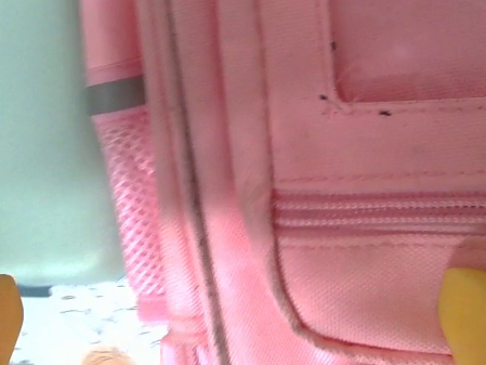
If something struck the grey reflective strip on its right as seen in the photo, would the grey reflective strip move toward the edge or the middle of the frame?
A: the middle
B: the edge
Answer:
B: the edge
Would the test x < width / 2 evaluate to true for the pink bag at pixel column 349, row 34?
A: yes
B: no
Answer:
B: no
